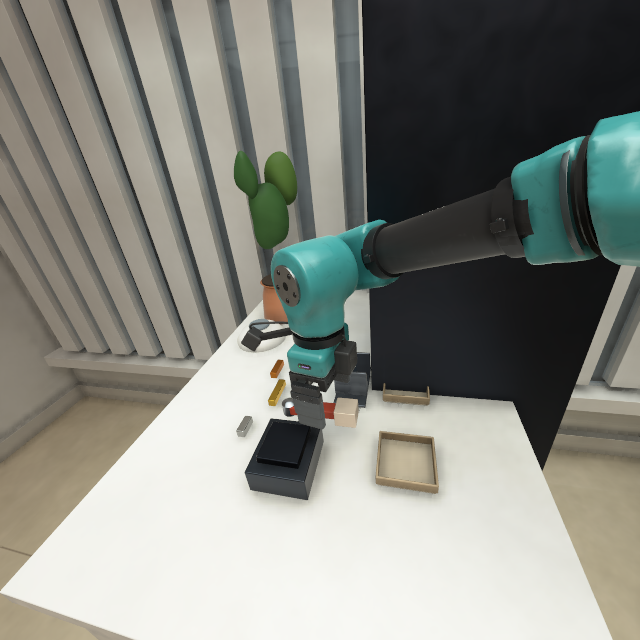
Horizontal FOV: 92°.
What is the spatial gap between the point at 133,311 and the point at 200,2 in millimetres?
1137

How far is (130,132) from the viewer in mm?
1017

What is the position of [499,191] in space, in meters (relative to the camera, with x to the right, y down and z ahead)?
(0.134, -0.096, 0.230)

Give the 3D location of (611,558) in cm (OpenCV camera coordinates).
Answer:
(90.1, 73.7, 95.2)

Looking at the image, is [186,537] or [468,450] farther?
[468,450]

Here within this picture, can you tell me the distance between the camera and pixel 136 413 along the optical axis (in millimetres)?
1740

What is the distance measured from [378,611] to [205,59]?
1245 millimetres

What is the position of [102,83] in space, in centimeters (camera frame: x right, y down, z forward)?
(-68.0, -73.9, 96.3)

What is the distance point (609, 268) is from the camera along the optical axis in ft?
1.464

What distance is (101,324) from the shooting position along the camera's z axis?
1507mm

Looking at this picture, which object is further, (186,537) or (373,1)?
(186,537)

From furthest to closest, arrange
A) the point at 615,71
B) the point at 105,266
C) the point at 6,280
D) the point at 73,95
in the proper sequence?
the point at 6,280, the point at 105,266, the point at 73,95, the point at 615,71

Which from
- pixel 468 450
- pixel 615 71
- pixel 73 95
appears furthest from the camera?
pixel 73 95

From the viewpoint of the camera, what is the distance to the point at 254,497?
47.6 centimetres

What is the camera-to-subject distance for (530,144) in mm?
399

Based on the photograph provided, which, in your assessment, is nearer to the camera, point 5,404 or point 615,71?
point 615,71

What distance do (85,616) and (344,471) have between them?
0.362 m

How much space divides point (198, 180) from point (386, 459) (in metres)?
1.030

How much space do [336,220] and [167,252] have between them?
691 millimetres

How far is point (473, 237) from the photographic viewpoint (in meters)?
0.251

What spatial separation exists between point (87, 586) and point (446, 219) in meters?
0.605

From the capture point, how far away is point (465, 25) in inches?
14.15

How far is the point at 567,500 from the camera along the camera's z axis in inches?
43.73
